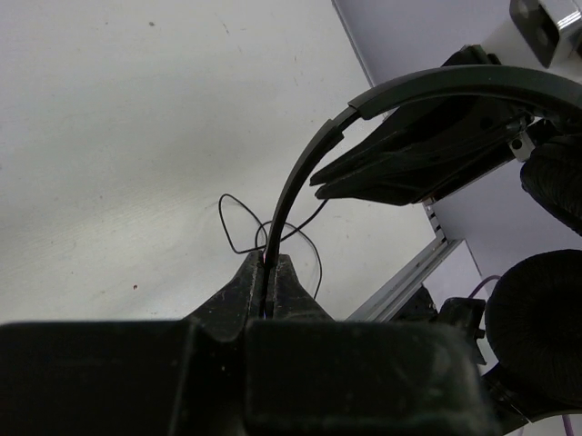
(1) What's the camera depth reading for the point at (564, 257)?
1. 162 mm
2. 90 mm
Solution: 1. 162 mm
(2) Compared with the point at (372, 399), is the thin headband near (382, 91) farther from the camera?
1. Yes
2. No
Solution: 1. Yes
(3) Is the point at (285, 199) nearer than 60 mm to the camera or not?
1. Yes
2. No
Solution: 2. No
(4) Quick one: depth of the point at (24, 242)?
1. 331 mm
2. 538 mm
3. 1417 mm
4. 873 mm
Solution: 1. 331 mm
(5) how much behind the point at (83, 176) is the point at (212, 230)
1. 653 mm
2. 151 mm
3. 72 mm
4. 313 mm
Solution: 3. 72 mm
